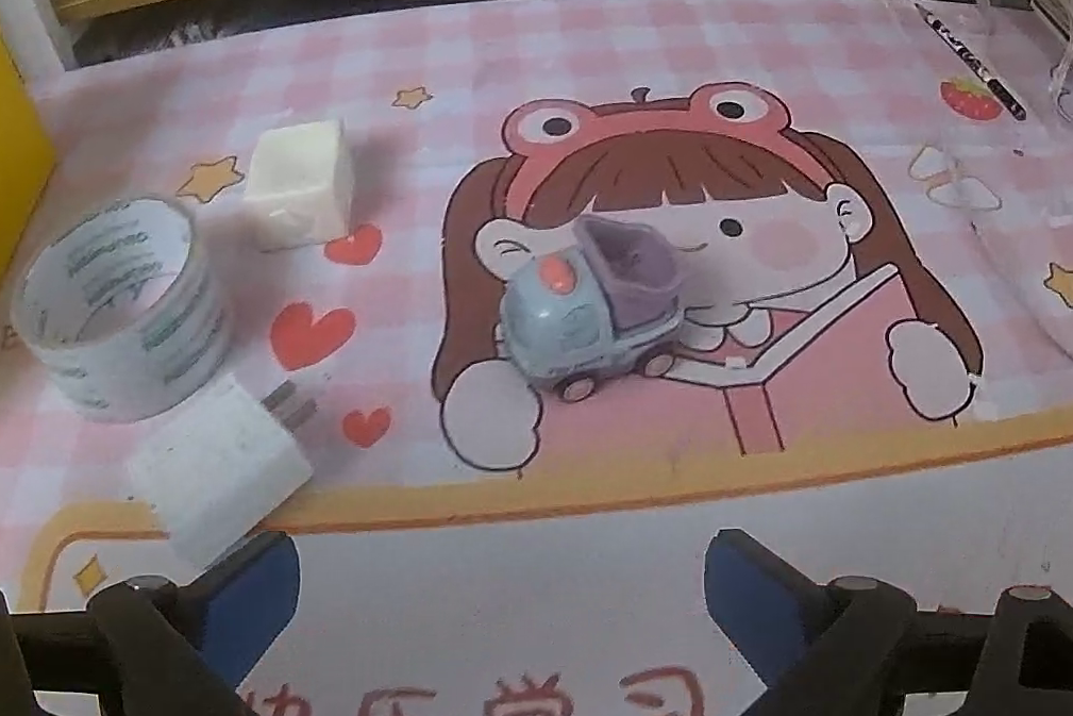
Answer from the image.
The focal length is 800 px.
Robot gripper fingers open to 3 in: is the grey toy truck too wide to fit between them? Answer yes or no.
no
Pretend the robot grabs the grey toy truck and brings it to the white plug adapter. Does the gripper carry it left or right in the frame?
left
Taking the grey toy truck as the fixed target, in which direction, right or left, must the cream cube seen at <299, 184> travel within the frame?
right
